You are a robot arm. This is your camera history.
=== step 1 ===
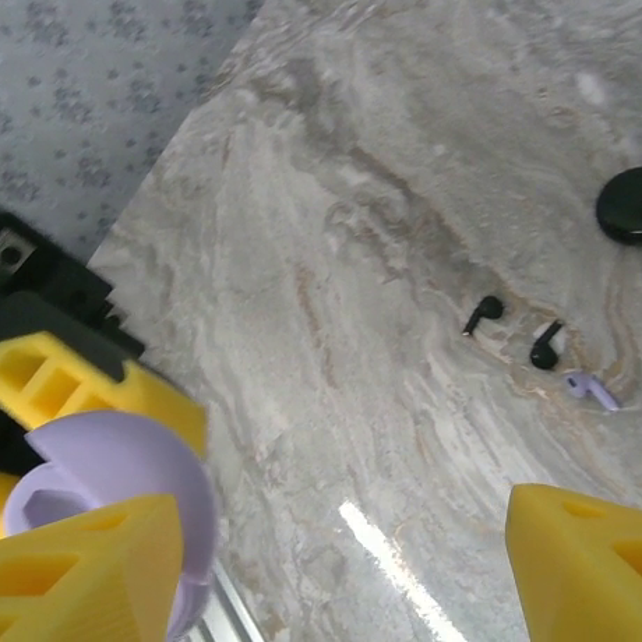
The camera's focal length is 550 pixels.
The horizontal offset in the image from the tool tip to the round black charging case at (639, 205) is 0.178 metres to the right.
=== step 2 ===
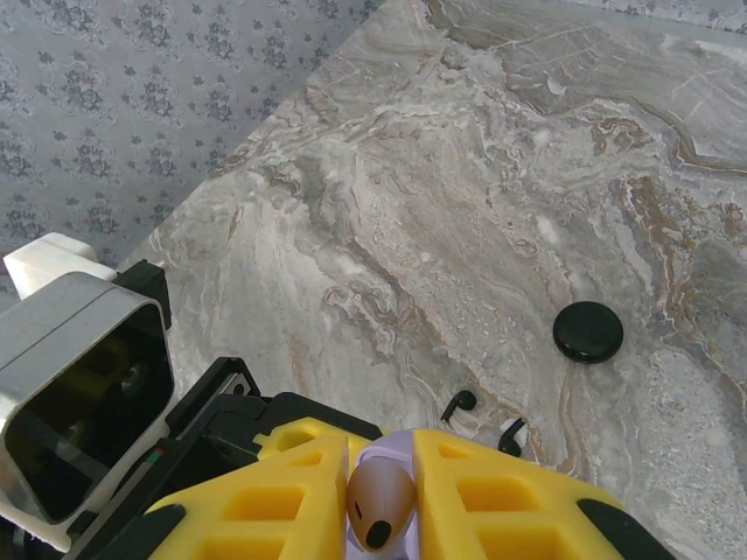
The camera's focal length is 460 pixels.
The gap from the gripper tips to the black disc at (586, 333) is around 0.292 metres.
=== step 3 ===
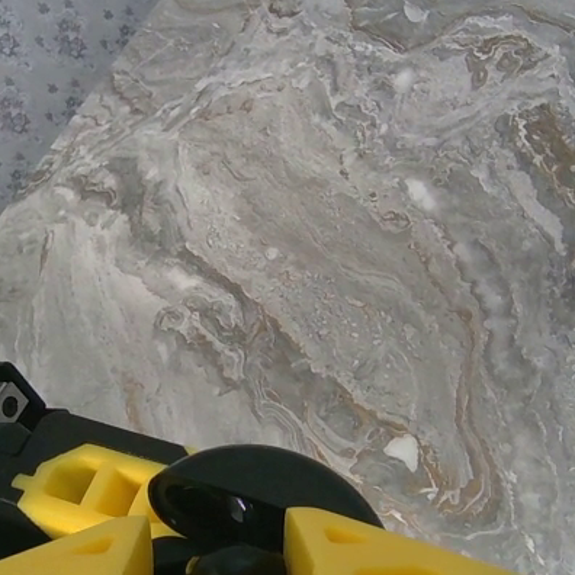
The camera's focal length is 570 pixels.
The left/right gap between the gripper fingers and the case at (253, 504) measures 0.006 metres to the right.
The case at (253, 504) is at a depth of 0.099 metres.
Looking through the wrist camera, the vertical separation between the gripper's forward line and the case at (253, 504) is 0.001 metres up.
